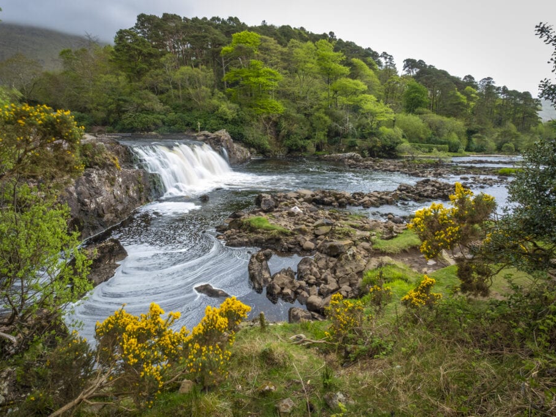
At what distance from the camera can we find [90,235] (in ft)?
41.1

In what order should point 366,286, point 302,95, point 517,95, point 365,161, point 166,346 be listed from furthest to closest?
point 517,95, point 302,95, point 365,161, point 366,286, point 166,346

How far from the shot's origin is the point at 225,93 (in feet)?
142

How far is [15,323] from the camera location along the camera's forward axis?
3.63m

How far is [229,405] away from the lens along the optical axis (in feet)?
11.9

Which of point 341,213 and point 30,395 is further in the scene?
point 341,213

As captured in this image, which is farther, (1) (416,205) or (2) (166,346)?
(1) (416,205)

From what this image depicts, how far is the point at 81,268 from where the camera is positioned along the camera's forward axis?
455cm

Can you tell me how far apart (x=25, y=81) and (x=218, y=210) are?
140 feet

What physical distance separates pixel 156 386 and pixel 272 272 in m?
6.53

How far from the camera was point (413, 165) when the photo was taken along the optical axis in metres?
35.0

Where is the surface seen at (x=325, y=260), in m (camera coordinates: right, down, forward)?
(1.79, 1.95, 10.23)

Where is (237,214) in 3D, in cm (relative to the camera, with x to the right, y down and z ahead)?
(-234, 37, 1523)

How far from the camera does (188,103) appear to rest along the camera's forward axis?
134ft

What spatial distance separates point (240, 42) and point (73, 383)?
45.2 m

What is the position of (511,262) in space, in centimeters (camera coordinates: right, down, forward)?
(378, 88, 450)

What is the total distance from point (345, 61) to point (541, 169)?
6700 centimetres

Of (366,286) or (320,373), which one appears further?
(366,286)

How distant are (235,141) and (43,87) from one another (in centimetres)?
2897

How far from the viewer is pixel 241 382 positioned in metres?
4.13

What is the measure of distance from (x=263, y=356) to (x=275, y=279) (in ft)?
14.3

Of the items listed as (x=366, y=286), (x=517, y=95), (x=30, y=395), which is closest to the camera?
(x=30, y=395)

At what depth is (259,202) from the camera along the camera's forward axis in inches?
699
